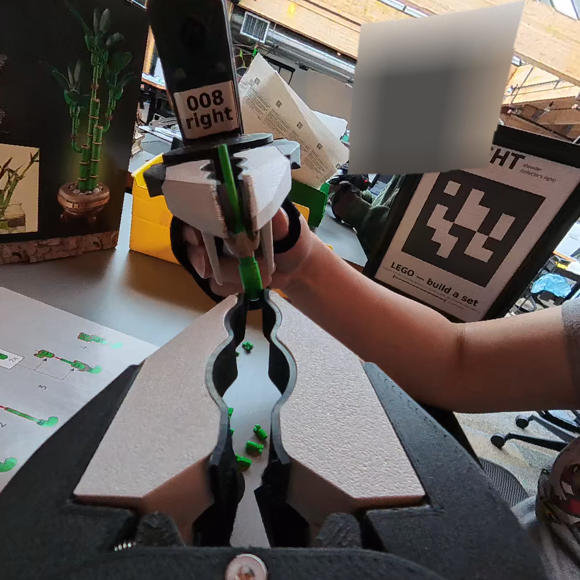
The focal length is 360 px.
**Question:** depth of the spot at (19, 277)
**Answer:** I'd estimate 345 millimeters.

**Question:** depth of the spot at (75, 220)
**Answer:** I'd estimate 404 millimeters.

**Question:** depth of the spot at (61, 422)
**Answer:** I'd estimate 227 millimeters.

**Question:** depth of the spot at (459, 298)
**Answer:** I'd estimate 661 millimeters.

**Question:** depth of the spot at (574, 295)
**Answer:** I'd estimate 2408 millimeters.

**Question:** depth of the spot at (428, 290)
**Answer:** I'd estimate 683 millimeters.

